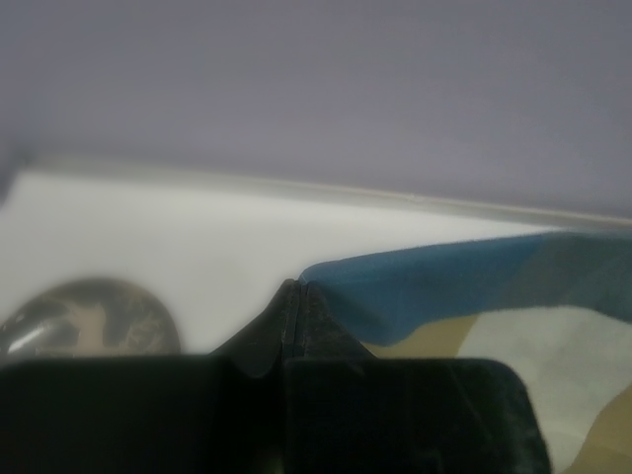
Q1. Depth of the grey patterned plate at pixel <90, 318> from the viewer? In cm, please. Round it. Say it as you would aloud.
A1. forty-eight centimetres

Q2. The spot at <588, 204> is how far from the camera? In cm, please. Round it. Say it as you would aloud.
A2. sixty-seven centimetres

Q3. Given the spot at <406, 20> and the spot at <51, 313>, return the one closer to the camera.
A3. the spot at <406, 20>

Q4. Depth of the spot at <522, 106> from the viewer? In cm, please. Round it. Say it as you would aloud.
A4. forty-eight centimetres

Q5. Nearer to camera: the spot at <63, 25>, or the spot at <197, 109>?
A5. the spot at <63, 25>

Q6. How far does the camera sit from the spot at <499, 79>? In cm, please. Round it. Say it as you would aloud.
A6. forty-four centimetres

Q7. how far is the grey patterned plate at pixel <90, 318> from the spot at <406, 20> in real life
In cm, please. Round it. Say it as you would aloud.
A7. fifty centimetres

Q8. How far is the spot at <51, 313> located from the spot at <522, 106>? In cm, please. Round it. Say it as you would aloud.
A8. sixty-three centimetres

